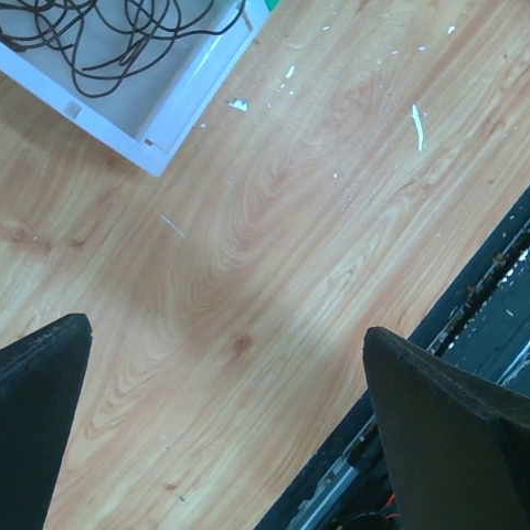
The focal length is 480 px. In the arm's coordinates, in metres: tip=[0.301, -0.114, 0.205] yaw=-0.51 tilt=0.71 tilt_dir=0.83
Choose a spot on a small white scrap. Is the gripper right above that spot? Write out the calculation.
Small white scrap: at (415, 113)
Spot straight below the gripper: (176, 244)
Gap right in the picture ≈ 0.177 m
Gap up in the picture ≈ 0.096 m
Picture right, in the arm's axes = (cos(yaw), sin(yaw)) = (cos(-0.51), sin(-0.51)) = (0.873, -0.488)
Picture up, in the arm's axes = (-sin(yaw), cos(yaw)) = (0.488, 0.873)
Move = gap right * picture right + gap up * picture up = 0.177 * (0.873, -0.488) + 0.096 * (0.488, 0.873) = (0.201, -0.003) m
Target = tip + move = (0.301, -0.114) + (0.201, -0.003) = (0.502, -0.117) m
Length of the move = sqrt(0.201^2 + (-0.003)^2) = 0.201 m
Lined up (within 0.02 m)? 0.201 >= 0.02, so no
